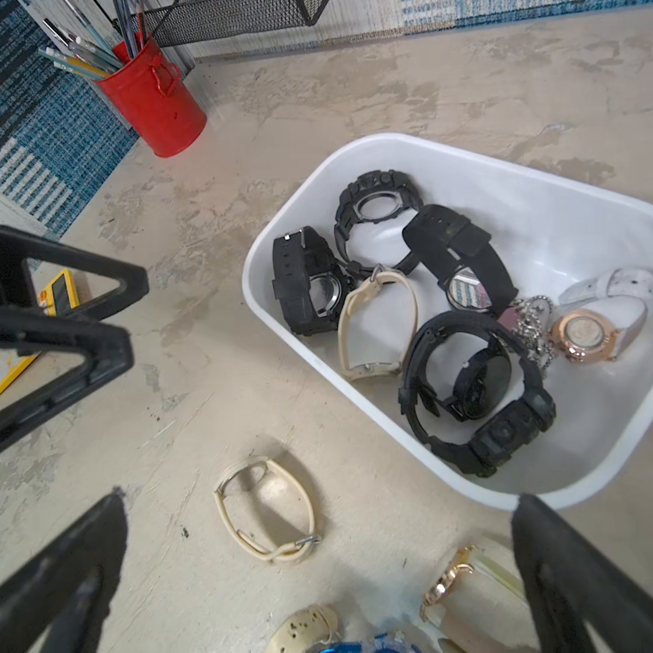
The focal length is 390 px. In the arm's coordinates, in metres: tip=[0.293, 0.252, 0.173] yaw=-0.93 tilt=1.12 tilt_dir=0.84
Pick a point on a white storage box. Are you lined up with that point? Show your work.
White storage box: at (569, 232)
Where the gripper would land, going straight down: (434, 568)
Gap right in the picture: about 0.113 m
Gap up in the picture: about 0.159 m
Picture right, in the arm's axes = (cos(yaw), sin(yaw)) = (cos(-0.93), sin(-0.93)) = (0.598, -0.802)
Picture up, in the arm's axes = (-sin(yaw), cos(yaw)) = (0.802, 0.598)
Move = gap right * picture right + gap up * picture up = 0.113 * (0.598, -0.802) + 0.159 * (0.802, 0.598) = (0.195, 0.004) m
Goal = tip + move = (0.293, 0.252) + (0.195, 0.004) = (0.488, 0.256) m
Length of the move = sqrt(0.195^2 + 0.004^2) = 0.195 m
Lined up (within 0.02 m)? 0.195 >= 0.02, so no
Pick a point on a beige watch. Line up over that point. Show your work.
Beige watch: at (359, 297)
Where the gripper would land, going straight down: (434, 568)
Gap right in the picture: about -0.024 m
Gap up in the picture: about 0.154 m
Picture right, in the arm's axes = (cos(yaw), sin(yaw)) = (cos(-0.93), sin(-0.93)) = (0.598, -0.802)
Picture up, in the arm's axes = (-sin(yaw), cos(yaw)) = (0.802, 0.598)
Move = gap right * picture right + gap up * picture up = -0.024 * (0.598, -0.802) + 0.154 * (0.802, 0.598) = (0.109, 0.111) m
Goal = tip + move = (0.293, 0.252) + (0.109, 0.111) = (0.402, 0.363) m
Length of the move = sqrt(0.109^2 + 0.111^2) = 0.156 m
Already lined up (within 0.02 m)? 0.156 >= 0.02, so no
